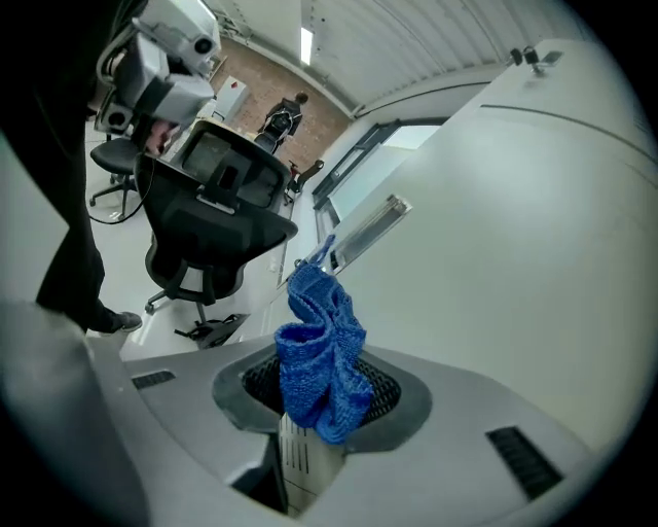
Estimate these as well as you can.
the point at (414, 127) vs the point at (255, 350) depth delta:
157 centimeters.
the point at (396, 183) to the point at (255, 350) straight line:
20 centimeters.
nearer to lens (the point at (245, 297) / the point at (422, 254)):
The point at (422, 254).
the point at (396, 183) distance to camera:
16 centimeters.
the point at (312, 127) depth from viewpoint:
314 centimeters.
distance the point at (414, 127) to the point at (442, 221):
267 centimeters.
